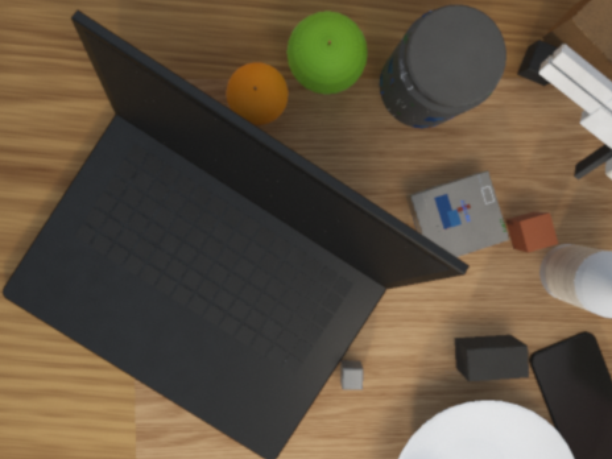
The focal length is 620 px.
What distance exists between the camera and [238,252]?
627mm

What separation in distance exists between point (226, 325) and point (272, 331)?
0.047 m

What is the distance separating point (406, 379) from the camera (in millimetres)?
650

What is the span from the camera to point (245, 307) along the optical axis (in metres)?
0.630

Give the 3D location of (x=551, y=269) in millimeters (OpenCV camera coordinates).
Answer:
(248, 41, 616)

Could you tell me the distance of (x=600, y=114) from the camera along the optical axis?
0.481 metres

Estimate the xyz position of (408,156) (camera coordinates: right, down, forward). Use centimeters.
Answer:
(10.6, -7.6, 63.7)

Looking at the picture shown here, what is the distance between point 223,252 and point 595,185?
396 millimetres

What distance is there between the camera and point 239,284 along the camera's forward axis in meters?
0.628

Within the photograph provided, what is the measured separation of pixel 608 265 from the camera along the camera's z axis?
1.766 feet

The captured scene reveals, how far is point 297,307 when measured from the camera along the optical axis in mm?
632

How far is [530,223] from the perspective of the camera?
1.972 ft

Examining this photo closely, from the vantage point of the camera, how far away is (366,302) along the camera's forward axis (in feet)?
2.076

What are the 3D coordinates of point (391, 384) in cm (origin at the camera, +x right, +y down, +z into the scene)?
(9.0, 16.3, 65.0)

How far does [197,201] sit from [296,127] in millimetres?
126
